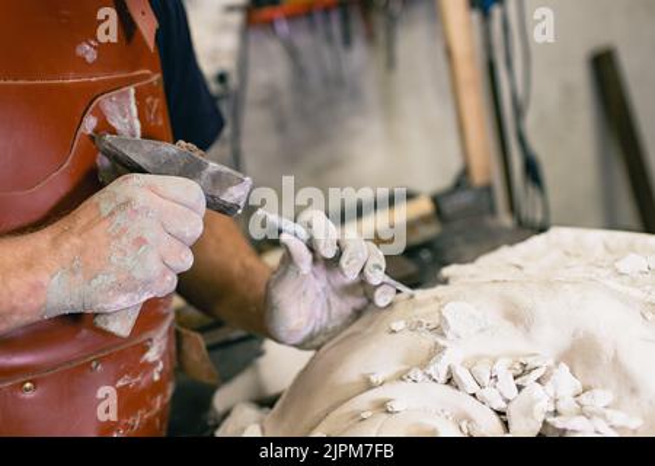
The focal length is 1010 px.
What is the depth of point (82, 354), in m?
0.80
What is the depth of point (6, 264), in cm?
71.3
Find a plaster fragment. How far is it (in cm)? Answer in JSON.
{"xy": [613, 417], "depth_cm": 68.2}
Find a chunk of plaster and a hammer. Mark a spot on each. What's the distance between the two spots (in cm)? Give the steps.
Chunk of plaster: pixel (527, 411), depth: about 70.1 cm
Hammer: pixel (173, 165), depth: about 76.4 cm
Difference in the image plane: about 30.9 cm
Depth difference = 76.4 - 70.1 = 6.3 cm
Distance = sqrt(difference in the image plane^2 + depth difference^2) = sqrt(30.9^2 + 6.3^2) = 31.5 cm
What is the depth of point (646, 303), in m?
0.78
